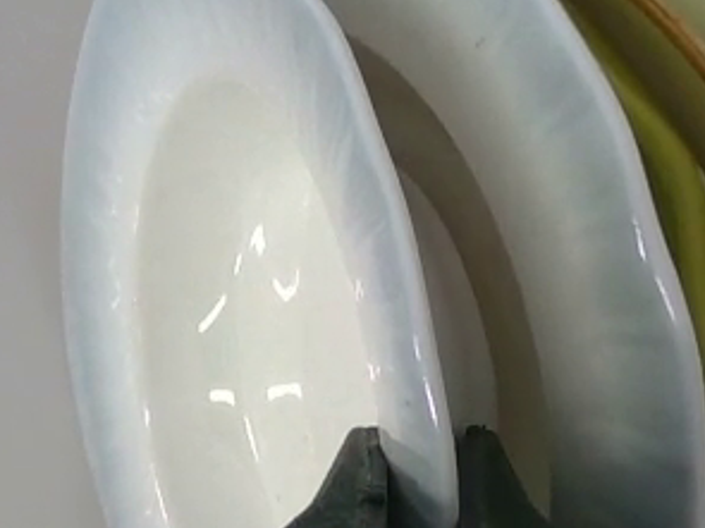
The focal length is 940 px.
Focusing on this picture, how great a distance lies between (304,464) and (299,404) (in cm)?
1.4

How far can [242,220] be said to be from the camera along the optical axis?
21.3cm

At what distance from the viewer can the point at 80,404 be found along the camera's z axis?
0.851 feet

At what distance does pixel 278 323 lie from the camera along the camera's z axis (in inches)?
8.32

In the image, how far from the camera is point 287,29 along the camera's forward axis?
0.146m

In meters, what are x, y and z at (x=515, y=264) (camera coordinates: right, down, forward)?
(0.022, 0.000, 0.123)

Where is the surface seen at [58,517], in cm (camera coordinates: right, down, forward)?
(-8.2, 7.1, 26.6)

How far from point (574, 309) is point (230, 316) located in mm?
125

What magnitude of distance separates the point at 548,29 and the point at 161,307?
14.4cm

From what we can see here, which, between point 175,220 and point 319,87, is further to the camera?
point 175,220

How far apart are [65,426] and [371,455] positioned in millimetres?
167

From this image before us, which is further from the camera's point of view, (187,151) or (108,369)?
(108,369)

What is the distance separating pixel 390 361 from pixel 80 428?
0.550 ft

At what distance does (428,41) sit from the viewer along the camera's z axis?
0.436 ft

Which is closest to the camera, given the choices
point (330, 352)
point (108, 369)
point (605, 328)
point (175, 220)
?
point (605, 328)

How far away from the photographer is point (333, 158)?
13.4 centimetres

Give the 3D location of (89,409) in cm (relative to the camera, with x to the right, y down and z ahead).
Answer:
(-7.0, 3.9, 25.6)

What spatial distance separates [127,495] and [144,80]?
0.109m

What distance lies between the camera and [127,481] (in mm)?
248

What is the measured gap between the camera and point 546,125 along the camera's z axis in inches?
4.59

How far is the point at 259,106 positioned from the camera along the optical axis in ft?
0.588

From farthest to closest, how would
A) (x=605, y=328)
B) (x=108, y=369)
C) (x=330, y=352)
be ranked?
(x=108, y=369) → (x=330, y=352) → (x=605, y=328)

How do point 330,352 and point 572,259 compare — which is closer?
point 572,259
